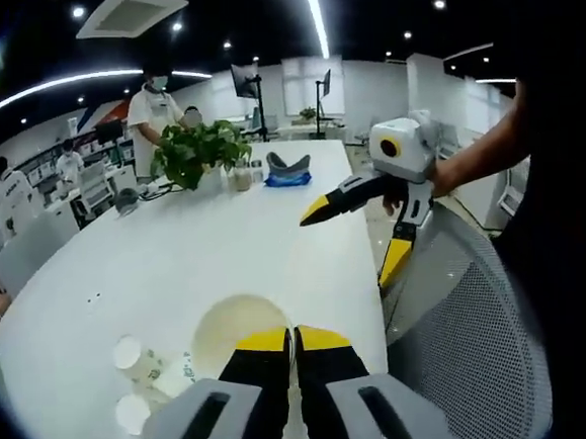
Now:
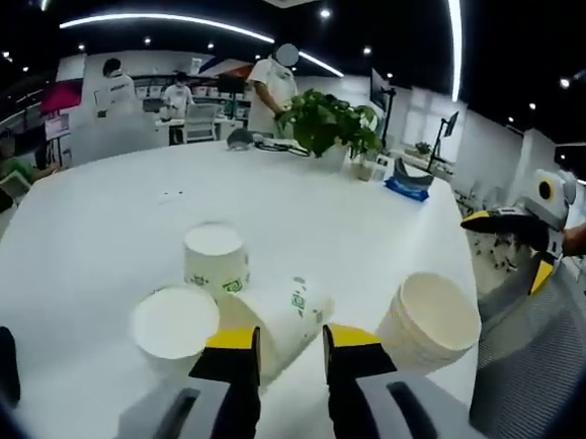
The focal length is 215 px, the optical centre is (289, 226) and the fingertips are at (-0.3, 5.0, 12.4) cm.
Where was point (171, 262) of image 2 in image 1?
[113, 374]
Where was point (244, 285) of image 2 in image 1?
[160, 369]
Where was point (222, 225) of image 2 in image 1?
[130, 336]
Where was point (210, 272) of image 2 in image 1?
[137, 373]
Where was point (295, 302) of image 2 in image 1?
[186, 373]
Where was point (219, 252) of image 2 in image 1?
[131, 363]
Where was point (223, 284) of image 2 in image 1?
[148, 376]
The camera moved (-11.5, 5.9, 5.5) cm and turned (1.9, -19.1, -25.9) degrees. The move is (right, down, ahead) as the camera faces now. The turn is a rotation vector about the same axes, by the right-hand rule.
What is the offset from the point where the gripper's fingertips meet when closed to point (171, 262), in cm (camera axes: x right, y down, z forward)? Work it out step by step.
Match in image 1: (113, 374)
Lens distortion: too large to triangulate
Depth by eye ≈ 24.6 cm
Right of the camera ≈ -15.4 cm
Down from the camera ≈ 4.7 cm
Offset = (right, down, depth) - fingertips = (-15.4, 4.7, 24.6) - (-0.3, 5.0, 12.4) = (-15.1, -0.3, 12.2) cm
Would the fingertips close on that exact spot? no
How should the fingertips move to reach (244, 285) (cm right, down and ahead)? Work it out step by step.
Match in image 1: (160, 369)
Lens distortion: too large to triangulate
Depth by eye ≈ 18.4 cm
Right of the camera ≈ -4.0 cm
Down from the camera ≈ 5.3 cm
Offset = (right, down, depth) - fingertips = (-4.0, 5.3, 18.4) - (-0.3, 5.0, 12.4) = (-3.7, 0.3, 6.0) cm
Would the fingertips close on that exact spot? no
